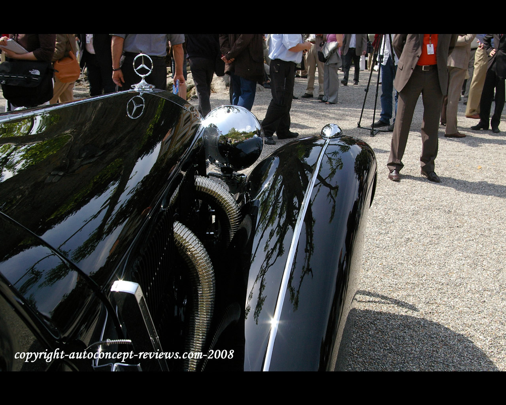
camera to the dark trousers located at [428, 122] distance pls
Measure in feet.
I'd estimate 14.3 feet.
